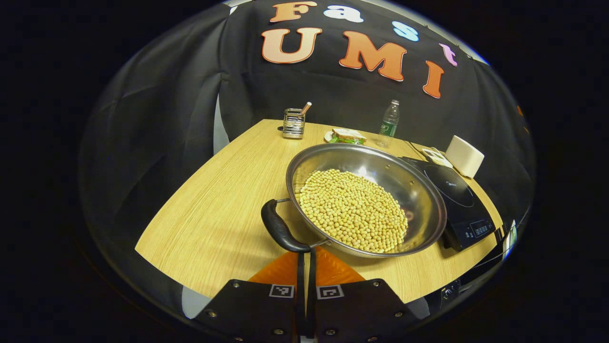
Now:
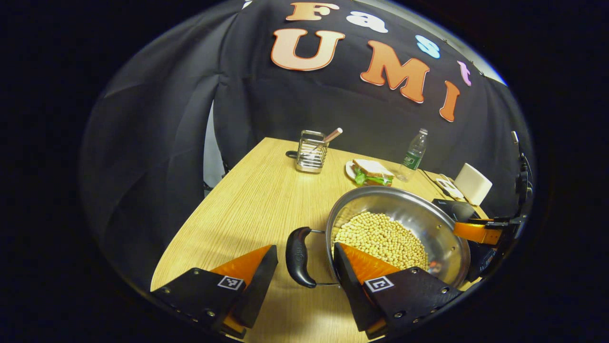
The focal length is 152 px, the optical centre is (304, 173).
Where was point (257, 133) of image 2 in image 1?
[259, 118]
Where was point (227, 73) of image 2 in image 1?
[227, 71]
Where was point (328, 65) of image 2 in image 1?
[310, 56]
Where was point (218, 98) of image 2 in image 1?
[222, 92]
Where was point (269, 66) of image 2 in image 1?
[261, 62]
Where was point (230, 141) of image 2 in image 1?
[235, 126]
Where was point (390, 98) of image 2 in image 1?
[370, 79]
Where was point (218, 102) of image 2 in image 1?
[222, 95]
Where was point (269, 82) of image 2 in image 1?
[263, 75]
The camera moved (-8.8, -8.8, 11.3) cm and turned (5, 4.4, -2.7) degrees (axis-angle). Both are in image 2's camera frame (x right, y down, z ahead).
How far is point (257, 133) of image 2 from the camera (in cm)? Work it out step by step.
In image 1: (259, 118)
Lens distortion: too large to triangulate
Estimated depth ~ 76.0 cm
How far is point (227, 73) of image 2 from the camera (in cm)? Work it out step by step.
In image 1: (227, 71)
Lens distortion: too large to triangulate
Estimated depth ~ 50.3 cm
